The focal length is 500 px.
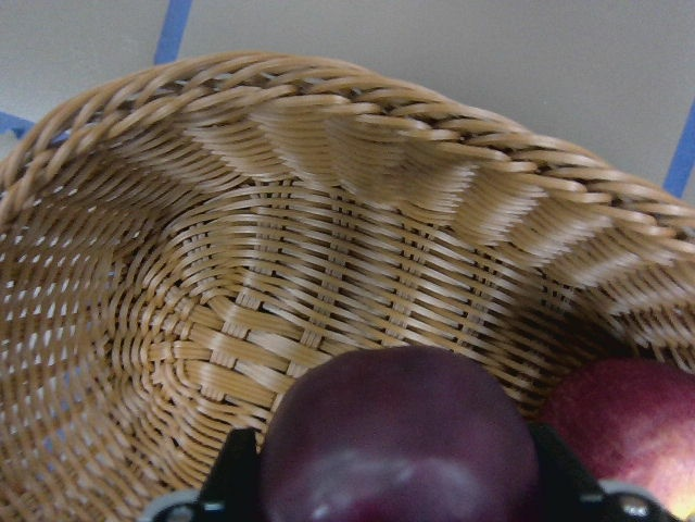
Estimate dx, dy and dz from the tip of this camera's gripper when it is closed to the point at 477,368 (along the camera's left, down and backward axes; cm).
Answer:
(-2.3, -2.9, 2.1)

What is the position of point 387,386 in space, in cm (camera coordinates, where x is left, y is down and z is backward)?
(-1.0, 3.1, -12.6)

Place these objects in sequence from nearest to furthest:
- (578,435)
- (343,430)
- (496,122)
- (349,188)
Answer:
(343,430), (496,122), (578,435), (349,188)

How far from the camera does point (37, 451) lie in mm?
199

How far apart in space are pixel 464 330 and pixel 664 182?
0.366 feet

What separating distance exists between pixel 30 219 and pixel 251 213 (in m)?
0.080

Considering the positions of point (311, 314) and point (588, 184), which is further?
point (311, 314)

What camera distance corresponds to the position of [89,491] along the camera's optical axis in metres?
0.212

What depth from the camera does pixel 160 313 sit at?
0.221m

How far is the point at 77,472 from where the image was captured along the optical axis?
0.209 m

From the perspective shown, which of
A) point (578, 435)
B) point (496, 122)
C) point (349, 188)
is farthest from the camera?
point (349, 188)

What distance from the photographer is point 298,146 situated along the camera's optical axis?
182mm

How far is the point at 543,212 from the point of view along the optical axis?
0.567ft

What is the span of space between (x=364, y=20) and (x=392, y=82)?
3.39 inches

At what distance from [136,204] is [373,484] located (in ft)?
0.476

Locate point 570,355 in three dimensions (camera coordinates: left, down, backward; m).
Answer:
(-0.095, 0.040, -0.216)

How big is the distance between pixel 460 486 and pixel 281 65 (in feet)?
0.409

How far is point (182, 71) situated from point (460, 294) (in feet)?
0.446

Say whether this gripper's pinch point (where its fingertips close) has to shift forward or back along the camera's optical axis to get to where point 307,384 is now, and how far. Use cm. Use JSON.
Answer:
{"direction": "back", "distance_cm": 2.4}

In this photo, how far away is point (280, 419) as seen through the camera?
5.26 inches

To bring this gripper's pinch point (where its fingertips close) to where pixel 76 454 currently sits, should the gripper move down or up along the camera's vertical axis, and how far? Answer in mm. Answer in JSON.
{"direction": "down", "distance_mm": 22}

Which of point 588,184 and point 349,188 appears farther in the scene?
point 349,188

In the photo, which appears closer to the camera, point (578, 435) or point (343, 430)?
point (343, 430)

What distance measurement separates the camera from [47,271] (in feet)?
0.629

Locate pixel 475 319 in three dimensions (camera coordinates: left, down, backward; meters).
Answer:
(-0.054, 0.024, -0.217)

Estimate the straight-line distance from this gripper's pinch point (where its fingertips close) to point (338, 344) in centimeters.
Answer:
6.6

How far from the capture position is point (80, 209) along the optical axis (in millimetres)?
184
